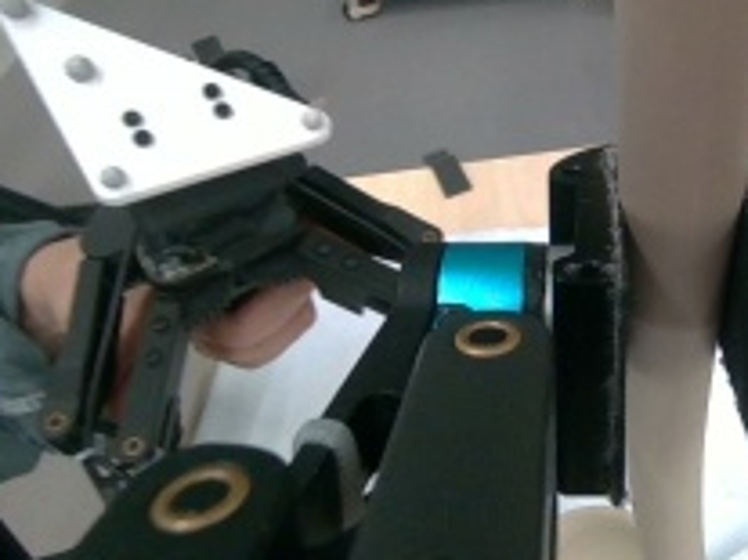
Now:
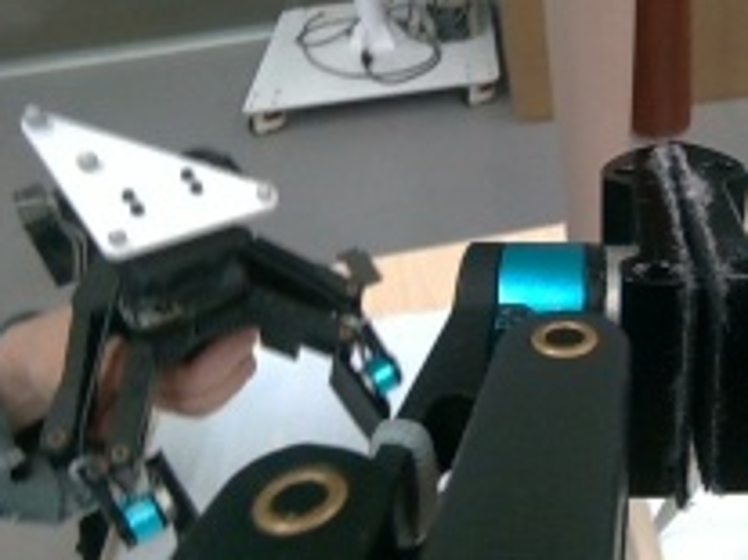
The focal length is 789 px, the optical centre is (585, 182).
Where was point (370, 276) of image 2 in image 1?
[459, 183]
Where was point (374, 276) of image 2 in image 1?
[463, 184]
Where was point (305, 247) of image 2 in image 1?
[397, 138]
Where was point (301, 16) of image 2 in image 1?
out of view
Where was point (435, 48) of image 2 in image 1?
out of view
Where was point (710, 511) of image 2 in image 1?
out of view
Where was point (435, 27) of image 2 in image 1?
out of view
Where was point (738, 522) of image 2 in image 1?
out of view
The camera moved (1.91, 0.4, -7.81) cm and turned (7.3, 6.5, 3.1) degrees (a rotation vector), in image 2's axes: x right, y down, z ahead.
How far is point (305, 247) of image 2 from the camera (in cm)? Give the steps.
In image 1: (397, 138)
Lens distortion: small
Corrected for the turn = (397, 138) rotated by (-7.3, -6.5, -3.1) degrees = (299, 252)
Parallax in x = 299 - 305 = -6 px, too small to triangulate
Depth by eye: about 168.1 cm
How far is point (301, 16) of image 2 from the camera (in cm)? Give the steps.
In image 1: out of view, so can't triangulate
Depth by eye: about 251.3 cm
